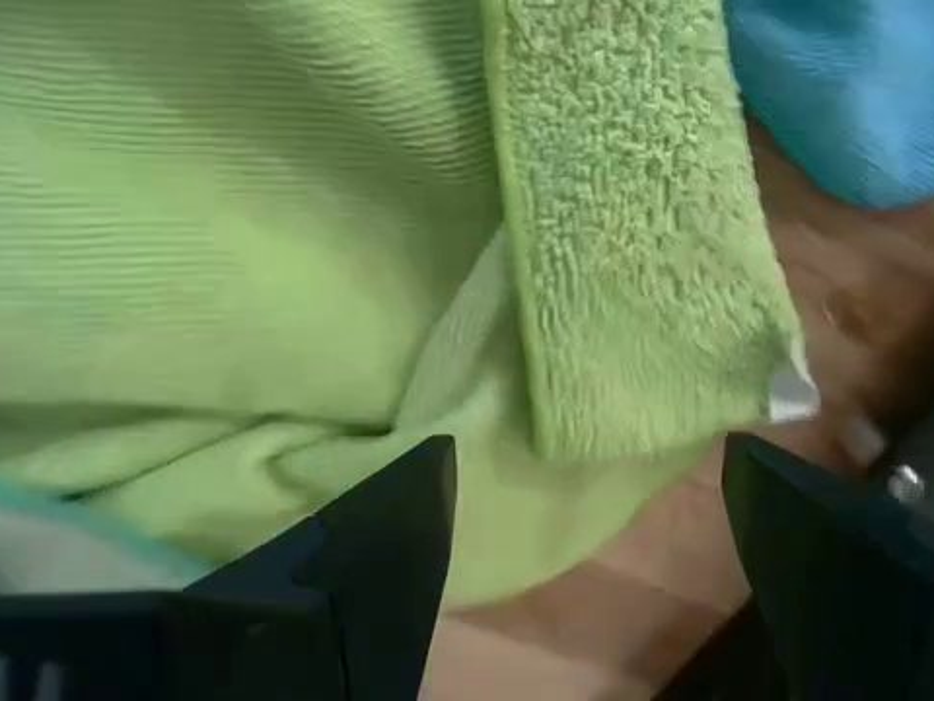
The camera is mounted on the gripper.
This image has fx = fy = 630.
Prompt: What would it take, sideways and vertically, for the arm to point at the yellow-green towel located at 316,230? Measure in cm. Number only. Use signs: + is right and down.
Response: (-5.9, -3.2)

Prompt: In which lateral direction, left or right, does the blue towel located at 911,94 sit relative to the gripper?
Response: right

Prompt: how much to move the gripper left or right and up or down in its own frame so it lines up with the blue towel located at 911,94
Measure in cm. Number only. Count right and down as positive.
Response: (7.4, -6.1)

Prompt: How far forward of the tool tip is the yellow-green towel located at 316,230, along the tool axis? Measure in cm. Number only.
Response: 4.6

